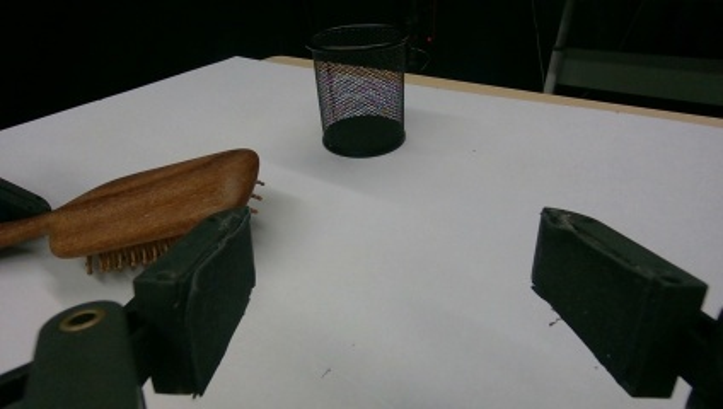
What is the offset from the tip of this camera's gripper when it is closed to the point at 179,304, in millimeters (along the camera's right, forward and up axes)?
(-39, -51, -10)

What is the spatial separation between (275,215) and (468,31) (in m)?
1.999

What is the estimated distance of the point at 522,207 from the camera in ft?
0.881

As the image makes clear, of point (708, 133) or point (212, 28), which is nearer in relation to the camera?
point (708, 133)

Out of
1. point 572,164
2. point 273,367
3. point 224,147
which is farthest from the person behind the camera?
point 224,147

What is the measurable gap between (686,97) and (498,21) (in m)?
0.902

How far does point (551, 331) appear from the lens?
7.31 inches

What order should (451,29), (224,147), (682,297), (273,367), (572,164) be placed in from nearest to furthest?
(682,297) < (273,367) < (572,164) < (224,147) < (451,29)

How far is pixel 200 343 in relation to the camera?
6.7 cm

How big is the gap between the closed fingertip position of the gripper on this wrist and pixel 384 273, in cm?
11.9

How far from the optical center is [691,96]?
4.129ft

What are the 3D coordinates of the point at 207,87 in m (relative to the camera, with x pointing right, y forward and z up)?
(-0.222, 0.534, 0.168)

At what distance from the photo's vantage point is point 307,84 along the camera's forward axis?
524 millimetres

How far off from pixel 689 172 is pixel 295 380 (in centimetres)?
33.0

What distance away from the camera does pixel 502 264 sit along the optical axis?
224mm

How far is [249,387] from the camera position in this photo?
173mm

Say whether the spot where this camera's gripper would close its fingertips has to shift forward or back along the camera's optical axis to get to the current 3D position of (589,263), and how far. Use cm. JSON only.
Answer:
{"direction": "back", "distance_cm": 3.7}

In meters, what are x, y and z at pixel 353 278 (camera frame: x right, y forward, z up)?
(-0.004, 0.224, -0.045)

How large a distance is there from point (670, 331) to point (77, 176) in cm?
43.1

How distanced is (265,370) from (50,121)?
48.1 cm

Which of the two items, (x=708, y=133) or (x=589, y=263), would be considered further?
(x=708, y=133)

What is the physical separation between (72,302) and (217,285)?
0.696 feet

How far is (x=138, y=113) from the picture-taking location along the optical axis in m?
0.469

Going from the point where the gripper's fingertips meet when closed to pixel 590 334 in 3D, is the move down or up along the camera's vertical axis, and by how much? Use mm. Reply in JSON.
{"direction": "down", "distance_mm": 21}

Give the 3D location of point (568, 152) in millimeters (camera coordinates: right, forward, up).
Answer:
(183, 326, 45)

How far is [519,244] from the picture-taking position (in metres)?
0.238
